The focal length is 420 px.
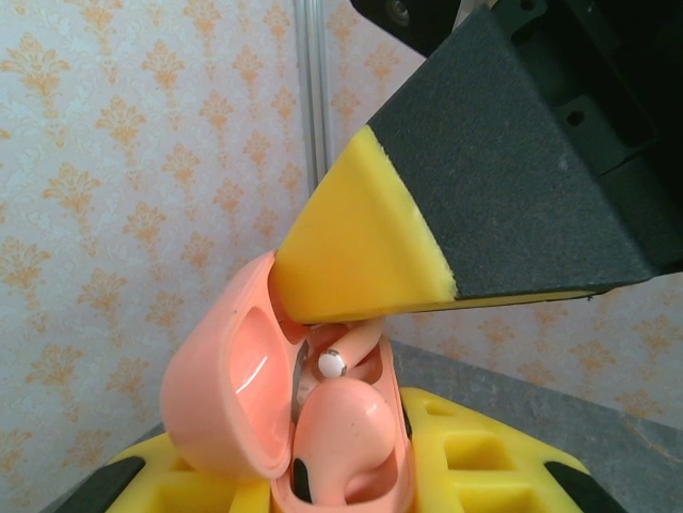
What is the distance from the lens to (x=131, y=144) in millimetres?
499

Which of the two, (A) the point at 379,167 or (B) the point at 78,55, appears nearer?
(A) the point at 379,167

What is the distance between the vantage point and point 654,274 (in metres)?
0.066

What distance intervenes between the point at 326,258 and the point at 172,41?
0.549 m

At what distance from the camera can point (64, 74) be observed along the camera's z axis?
1.402 ft

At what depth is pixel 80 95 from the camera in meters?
0.443

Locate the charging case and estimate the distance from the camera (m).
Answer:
(228, 394), 0.049 m

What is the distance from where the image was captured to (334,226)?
0.079 metres

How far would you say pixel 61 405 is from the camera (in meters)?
0.481

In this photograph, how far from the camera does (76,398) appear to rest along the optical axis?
1.619 ft

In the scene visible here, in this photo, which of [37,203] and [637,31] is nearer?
[637,31]

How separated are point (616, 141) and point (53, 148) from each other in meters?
0.504

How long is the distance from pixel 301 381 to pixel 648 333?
0.670 m

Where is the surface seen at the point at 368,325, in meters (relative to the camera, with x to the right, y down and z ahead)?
(0.007, 0.014, 0.088)

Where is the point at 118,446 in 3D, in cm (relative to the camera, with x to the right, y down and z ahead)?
(-28.7, 24.8, 54.8)

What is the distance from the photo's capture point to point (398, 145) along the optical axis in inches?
2.85

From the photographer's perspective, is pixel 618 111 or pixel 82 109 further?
pixel 82 109

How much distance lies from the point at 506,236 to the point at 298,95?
71.7cm
